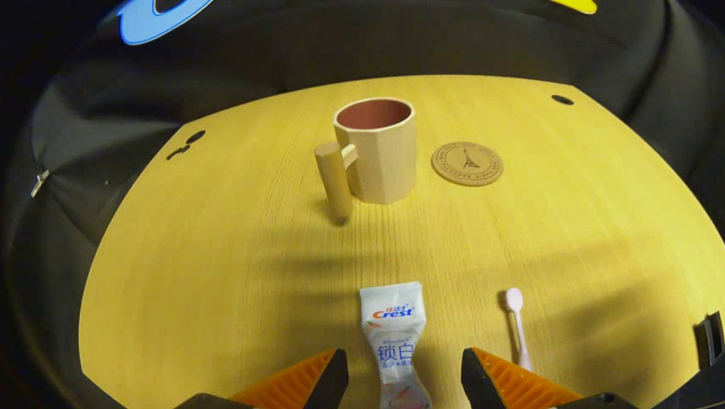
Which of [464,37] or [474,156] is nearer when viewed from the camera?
[474,156]

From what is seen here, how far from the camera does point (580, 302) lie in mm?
175

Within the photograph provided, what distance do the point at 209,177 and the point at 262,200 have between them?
0.507ft

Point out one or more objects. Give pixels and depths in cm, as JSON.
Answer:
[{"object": "table", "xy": [222, 263], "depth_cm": 27.5}, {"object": "cup", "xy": [377, 148], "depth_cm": 24.2}, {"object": "toothpaste", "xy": [397, 367], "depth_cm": 15.1}, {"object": "toothbrush", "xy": [514, 300], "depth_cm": 18.7}, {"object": "coaster", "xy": [467, 164], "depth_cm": 31.8}]

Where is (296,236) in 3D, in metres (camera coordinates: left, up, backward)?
(0.073, -0.037, -0.284)

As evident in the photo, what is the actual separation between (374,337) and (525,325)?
13.1 centimetres

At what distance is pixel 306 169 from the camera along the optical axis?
0.362 meters

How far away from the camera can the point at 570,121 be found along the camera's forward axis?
38.0 centimetres

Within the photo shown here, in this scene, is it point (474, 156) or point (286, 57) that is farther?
point (286, 57)

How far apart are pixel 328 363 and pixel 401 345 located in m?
0.070

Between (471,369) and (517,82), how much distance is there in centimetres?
67.0

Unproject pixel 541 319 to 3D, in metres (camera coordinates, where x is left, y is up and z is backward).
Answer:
(-0.154, -0.111, -0.176)

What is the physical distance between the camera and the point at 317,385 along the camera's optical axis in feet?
0.314

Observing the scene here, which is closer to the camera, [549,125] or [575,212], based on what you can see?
[575,212]

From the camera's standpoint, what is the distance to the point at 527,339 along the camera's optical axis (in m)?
0.167

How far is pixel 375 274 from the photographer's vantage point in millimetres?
237

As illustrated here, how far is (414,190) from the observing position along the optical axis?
303 mm

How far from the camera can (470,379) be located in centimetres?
10.0
